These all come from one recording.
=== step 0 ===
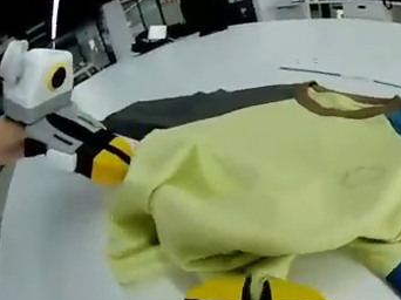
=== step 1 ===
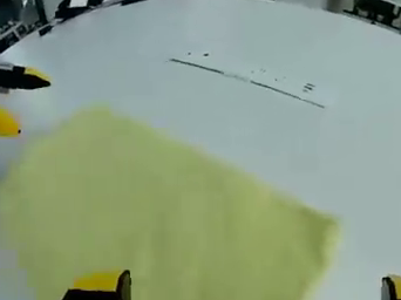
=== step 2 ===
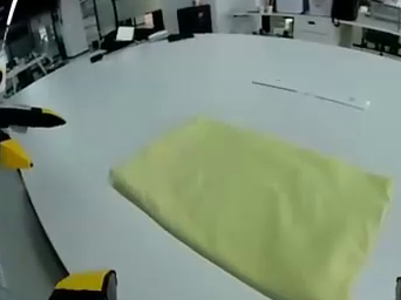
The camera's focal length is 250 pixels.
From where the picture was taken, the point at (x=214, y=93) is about 60 cm away.
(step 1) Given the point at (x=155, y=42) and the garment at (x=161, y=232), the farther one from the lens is the point at (x=155, y=42).
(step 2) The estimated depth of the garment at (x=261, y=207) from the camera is 29 cm.
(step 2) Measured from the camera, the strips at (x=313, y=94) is 52 cm away.
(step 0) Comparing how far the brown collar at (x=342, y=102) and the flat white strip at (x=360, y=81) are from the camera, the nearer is the brown collar.
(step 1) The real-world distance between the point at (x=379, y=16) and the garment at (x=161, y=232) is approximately 331 cm.
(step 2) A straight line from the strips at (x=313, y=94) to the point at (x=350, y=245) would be 40 cm long.
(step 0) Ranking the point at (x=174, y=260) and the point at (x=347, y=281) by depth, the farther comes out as the point at (x=174, y=260).
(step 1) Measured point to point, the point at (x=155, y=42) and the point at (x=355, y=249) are 55 cm apart.
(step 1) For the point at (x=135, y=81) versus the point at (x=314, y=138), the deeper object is the point at (x=135, y=81).
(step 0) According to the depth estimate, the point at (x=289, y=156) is 20 cm from the camera.
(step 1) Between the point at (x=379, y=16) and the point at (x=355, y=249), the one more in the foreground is the point at (x=355, y=249).
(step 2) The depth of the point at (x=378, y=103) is 45 cm.
